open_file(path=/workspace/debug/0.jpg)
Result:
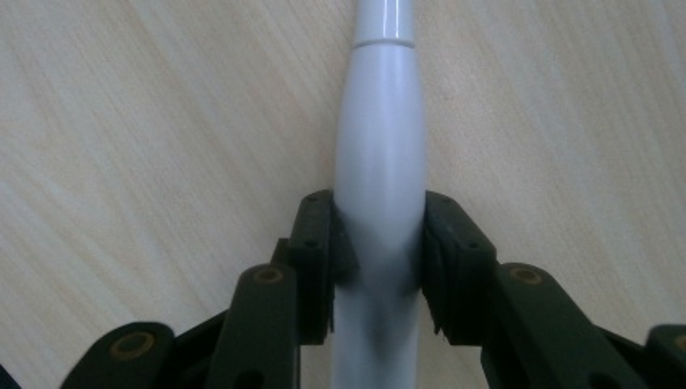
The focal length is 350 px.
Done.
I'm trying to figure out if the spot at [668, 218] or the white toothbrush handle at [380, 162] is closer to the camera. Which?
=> the white toothbrush handle at [380, 162]
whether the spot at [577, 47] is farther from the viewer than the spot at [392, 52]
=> yes
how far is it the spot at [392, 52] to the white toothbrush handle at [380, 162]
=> 2.5 centimetres
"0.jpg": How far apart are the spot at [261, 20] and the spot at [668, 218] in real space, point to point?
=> 14.4 centimetres
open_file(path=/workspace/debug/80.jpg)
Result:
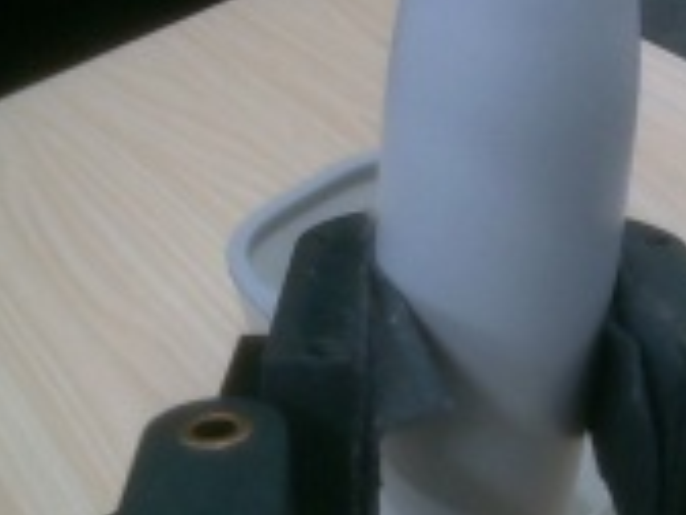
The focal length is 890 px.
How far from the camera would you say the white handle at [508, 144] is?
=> 7.7 centimetres
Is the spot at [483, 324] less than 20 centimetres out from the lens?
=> yes
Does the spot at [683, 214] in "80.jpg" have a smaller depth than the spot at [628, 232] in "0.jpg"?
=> no
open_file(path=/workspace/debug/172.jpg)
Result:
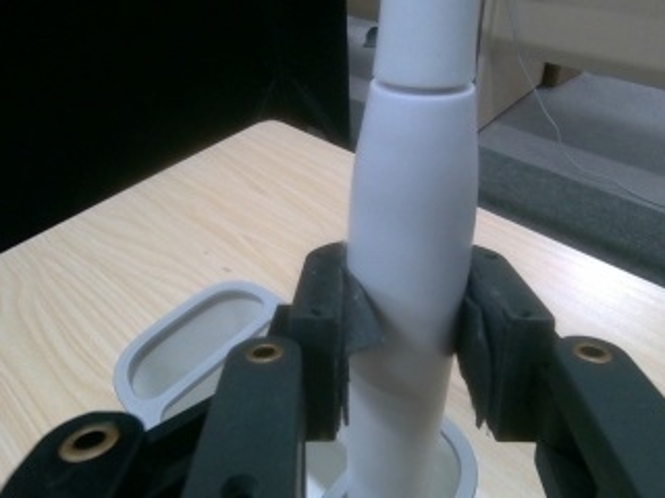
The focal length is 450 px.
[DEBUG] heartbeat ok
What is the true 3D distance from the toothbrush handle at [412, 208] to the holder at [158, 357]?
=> 16.8 centimetres
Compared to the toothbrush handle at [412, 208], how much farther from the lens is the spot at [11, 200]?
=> 81.0 centimetres
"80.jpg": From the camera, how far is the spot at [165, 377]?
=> 37.4 centimetres
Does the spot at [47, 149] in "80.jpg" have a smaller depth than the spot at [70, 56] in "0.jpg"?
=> no
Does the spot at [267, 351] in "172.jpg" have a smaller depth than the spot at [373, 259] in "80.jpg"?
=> yes
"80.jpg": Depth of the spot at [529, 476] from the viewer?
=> 9.4 centimetres
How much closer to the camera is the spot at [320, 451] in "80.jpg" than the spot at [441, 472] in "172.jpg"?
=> 8.6 centimetres
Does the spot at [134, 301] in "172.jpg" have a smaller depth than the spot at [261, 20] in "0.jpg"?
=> no
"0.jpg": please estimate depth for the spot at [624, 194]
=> 11.3 centimetres
